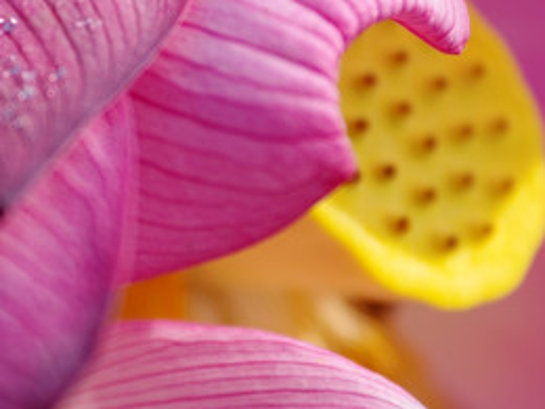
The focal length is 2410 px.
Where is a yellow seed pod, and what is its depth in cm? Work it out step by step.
Pixel: (441, 166)
Endpoints: (420, 40), (462, 307)
Size in pixels = √((462 − 420)² + (307 − 40)²) = 270 px
Physical size ≈ 2.7 cm
Depth = focal length × physical size ÷ size in pixels = 2410 × 2.7 ÷ 270 = 24.1 cm
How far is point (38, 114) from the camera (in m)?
0.174
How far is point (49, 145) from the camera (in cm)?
17.3
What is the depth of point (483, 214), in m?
0.242
